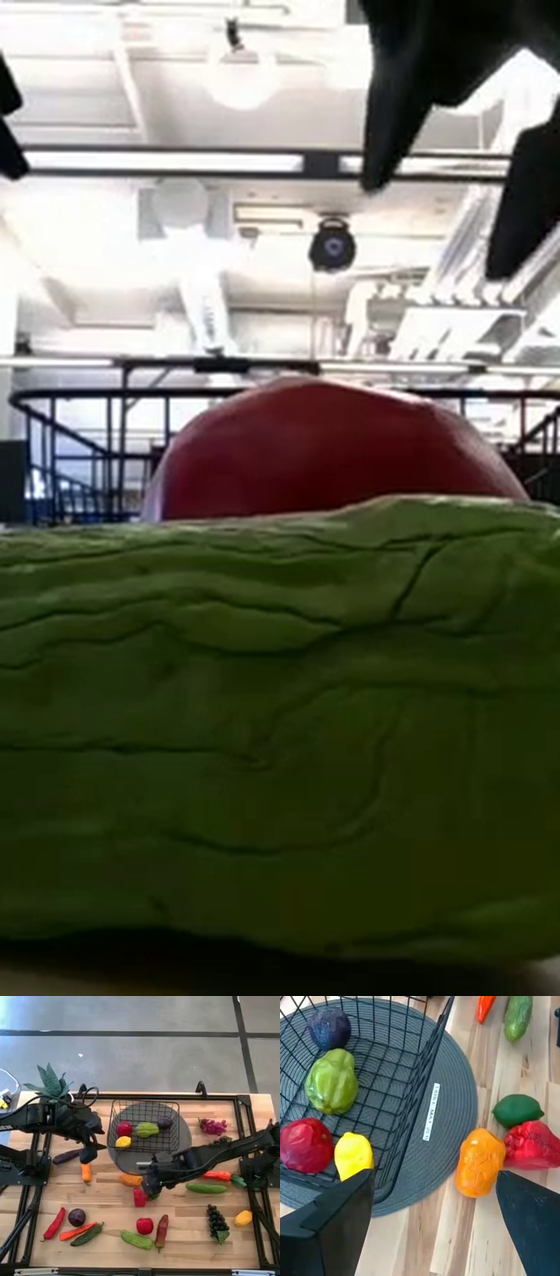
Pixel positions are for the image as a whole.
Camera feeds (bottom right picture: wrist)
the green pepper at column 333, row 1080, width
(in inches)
2.5 inches

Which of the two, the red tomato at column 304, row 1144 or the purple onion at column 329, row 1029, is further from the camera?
the purple onion

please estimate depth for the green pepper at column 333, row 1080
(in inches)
12.5 inches

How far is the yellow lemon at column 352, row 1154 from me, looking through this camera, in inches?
11.9 inches

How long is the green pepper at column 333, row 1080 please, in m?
0.091 meters

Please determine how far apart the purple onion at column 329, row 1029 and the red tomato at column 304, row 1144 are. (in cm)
17.1 centimeters

